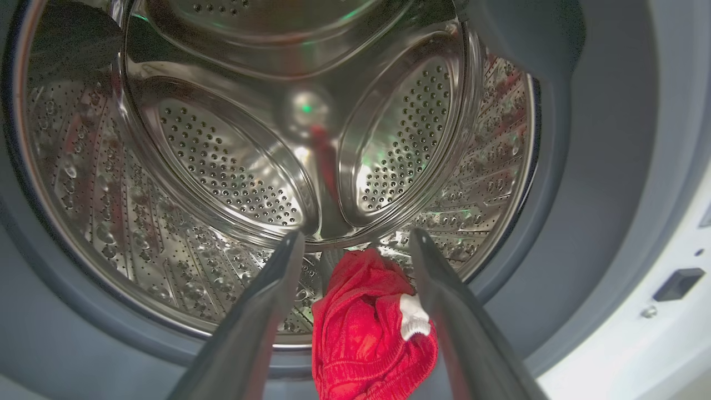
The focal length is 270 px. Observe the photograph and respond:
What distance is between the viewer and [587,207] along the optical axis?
0.359 ft

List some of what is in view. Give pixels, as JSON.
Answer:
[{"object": "steel drum", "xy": [223, 167]}, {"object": "red garment", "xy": [366, 333]}]

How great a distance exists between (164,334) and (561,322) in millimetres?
282

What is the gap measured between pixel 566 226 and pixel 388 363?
0.139 meters

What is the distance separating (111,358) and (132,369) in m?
0.016

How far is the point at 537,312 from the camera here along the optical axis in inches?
5.56

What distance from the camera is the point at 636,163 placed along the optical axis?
0.276 ft

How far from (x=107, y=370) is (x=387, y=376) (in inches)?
7.46

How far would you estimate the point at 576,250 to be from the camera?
0.387ft

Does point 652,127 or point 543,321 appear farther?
point 543,321

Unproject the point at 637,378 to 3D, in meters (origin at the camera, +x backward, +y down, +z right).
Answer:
(-0.164, 0.122, 0.185)

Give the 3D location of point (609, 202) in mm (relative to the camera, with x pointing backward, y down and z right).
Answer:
(-99, 3, 95)

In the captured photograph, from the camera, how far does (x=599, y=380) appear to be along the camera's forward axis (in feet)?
0.579

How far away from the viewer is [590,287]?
0.117 meters

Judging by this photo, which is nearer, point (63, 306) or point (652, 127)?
point (652, 127)

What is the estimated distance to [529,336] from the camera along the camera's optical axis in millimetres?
146

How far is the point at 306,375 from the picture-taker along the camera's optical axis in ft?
0.748
